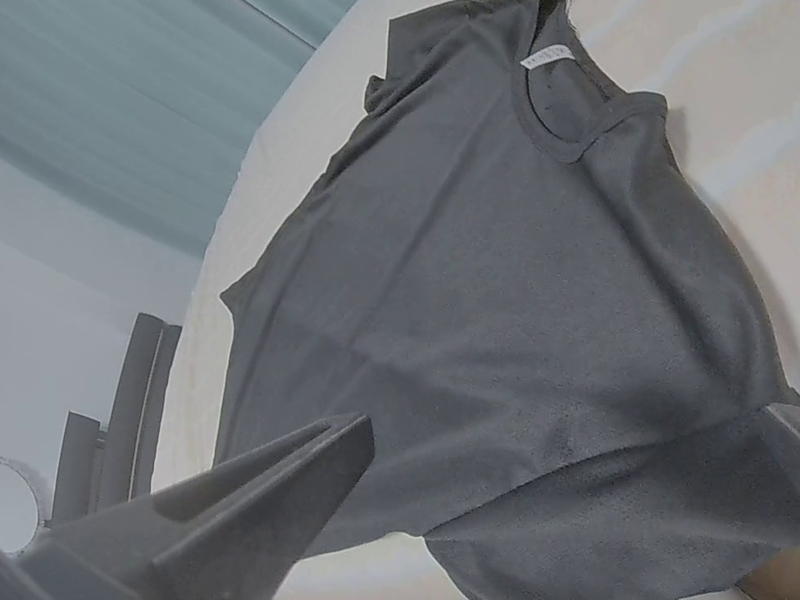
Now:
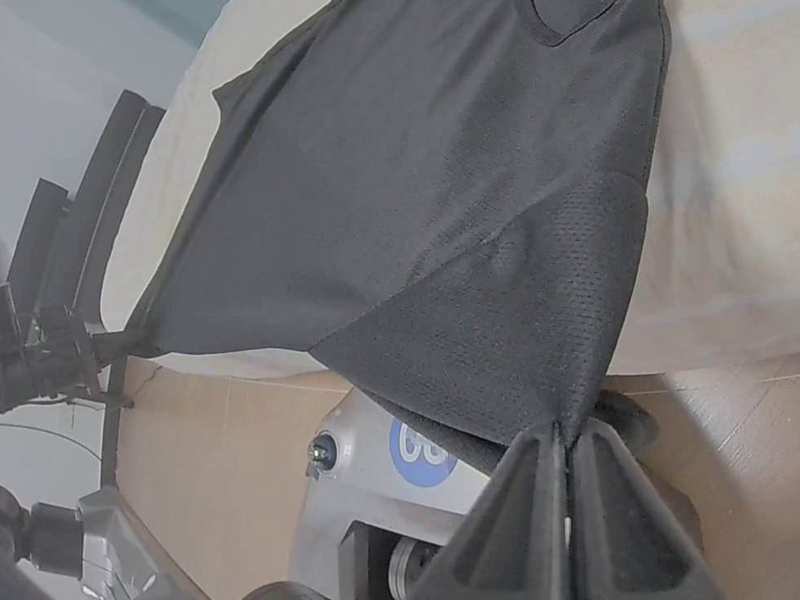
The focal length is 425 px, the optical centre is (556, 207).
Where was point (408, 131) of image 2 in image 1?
[436, 365]
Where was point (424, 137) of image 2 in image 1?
[457, 372]
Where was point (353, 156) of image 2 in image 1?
[378, 400]
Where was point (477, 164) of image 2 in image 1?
[538, 404]
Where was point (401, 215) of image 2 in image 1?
[458, 481]
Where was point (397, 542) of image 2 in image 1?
out of view
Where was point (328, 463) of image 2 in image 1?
out of view
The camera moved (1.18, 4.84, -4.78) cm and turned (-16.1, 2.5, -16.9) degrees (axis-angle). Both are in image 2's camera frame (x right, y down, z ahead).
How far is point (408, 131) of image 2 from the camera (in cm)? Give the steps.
Match in image 1: (436, 365)
Lens distortion: too large to triangulate
Depth by eye ≈ 26.4 cm
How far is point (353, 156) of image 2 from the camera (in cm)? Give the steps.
Match in image 1: (378, 400)
Lens distortion: too large to triangulate
Depth by eye ≈ 28.8 cm
